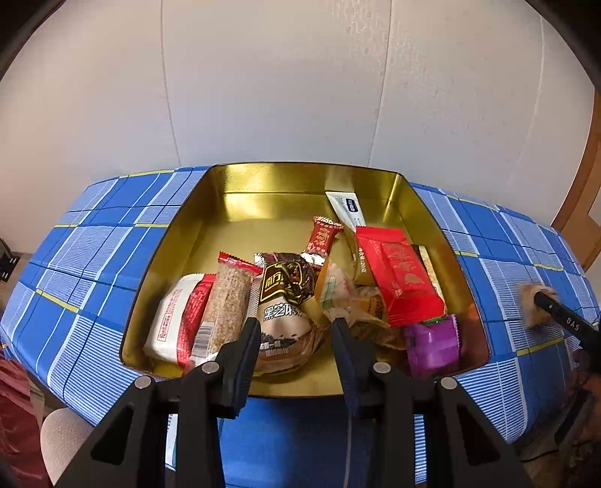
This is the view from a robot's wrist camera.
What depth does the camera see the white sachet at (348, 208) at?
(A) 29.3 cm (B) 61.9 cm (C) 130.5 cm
A
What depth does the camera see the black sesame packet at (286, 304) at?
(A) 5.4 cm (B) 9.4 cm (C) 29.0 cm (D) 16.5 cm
D
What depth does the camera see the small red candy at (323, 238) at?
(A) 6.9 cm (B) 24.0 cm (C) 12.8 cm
B
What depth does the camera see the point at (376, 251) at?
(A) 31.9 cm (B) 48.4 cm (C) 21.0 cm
C
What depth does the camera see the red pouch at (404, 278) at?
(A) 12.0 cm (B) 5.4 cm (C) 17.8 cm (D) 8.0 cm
C
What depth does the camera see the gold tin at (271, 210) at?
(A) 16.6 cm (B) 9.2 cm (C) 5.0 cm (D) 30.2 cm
D
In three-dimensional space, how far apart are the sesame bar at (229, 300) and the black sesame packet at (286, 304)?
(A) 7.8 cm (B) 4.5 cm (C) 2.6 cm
B
